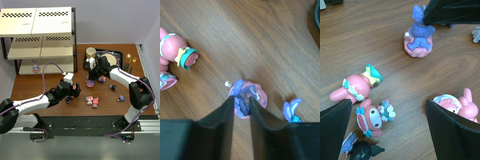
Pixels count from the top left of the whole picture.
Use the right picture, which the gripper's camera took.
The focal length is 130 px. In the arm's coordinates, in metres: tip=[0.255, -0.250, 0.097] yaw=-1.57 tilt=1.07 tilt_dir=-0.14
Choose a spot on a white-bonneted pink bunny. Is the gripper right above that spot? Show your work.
White-bonneted pink bunny: at (460, 105)
Where the gripper would land: (380, 104)
Offset right in the image ≈ 0.139 m
Offset up in the image ≈ -0.001 m
Image right, in the arm's axes = (cos(yaw), sin(yaw)) = (cos(-1.57), sin(-1.57)) = (0.001, -1.000)
Image up, in the arm's axes = (-sin(yaw), cos(yaw)) = (1.000, 0.001)
Move = offset right × image right + offset up × image up = 0.139 × (0.001, -1.000) + (-0.001) × (1.000, 0.001) = (-0.001, -0.139) m
Goal = tip + move = (0.255, -0.250) + (-0.001, -0.139) = (0.254, -0.389) m
Length of the move = √((-0.001)² + (-0.139)²) = 0.139 m
Lined up (within 0.02 m)? 0.139 ≥ 0.02, so no
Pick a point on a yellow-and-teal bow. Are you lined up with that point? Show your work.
Yellow-and-teal bow: at (371, 76)
Where the gripper would land: (380, 104)
Offset right in the image ≈ -0.016 m
Offset up in the image ≈ 0.040 m
Image right, in the arm's axes = (cos(yaw), sin(yaw)) = (cos(-1.57), sin(-1.57)) = (0.001, -1.000)
Image up, in the arm's axes = (-sin(yaw), cos(yaw)) = (1.000, 0.001)
Move = offset right × image right + offset up × image up = -0.016 × (0.001, -1.000) + 0.040 × (1.000, 0.001) = (0.040, 0.016) m
Goal = tip + move = (0.255, -0.250) + (0.040, 0.016) = (0.295, -0.234) m
Length of the move = √(0.040² + 0.016²) = 0.043 m
Lined up (within 0.02 m)? 0.043 ≥ 0.02, so no
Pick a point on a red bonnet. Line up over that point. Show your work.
Red bonnet: at (363, 123)
Where the gripper would land: (380, 104)
Offset right in the image ≈ -0.025 m
Offset up in the image ≈ -0.027 m
Image right, in the arm's axes = (cos(yaw), sin(yaw)) = (cos(-1.57), sin(-1.57)) = (0.001, -1.000)
Image up, in the arm's axes = (-sin(yaw), cos(yaw)) = (1.000, 0.001)
Move = offset right × image right + offset up × image up = -0.025 × (0.001, -1.000) + (-0.027) × (1.000, 0.001) = (-0.027, 0.025) m
Goal = tip + move = (0.255, -0.250) + (-0.027, 0.025) = (0.228, -0.225) m
Length of the move = √((-0.027)² + 0.025²) = 0.037 m
Lined up to begin with (within 0.02 m)? 0.037 ≥ 0.02, so no
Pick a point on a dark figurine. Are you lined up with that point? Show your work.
Dark figurine: at (361, 151)
Where the gripper would land: (380, 104)
Offset right in the image ≈ -0.025 m
Offset up in the image ≈ -0.067 m
Image right, in the arm's axes = (cos(yaw), sin(yaw)) = (cos(-1.57), sin(-1.57)) = (0.001, -1.000)
Image up, in the arm's axes = (-sin(yaw), cos(yaw)) = (1.000, 0.001)
Move = offset right × image right + offset up × image up = -0.025 × (0.001, -1.000) + (-0.067) × (1.000, 0.001) = (-0.067, 0.025) m
Goal = tip + move = (0.255, -0.250) + (-0.067, 0.025) = (0.188, -0.225) m
Length of the move = √((-0.067)² + 0.025²) = 0.072 m
Lined up (within 0.02 m)? 0.072 ≥ 0.02, so no
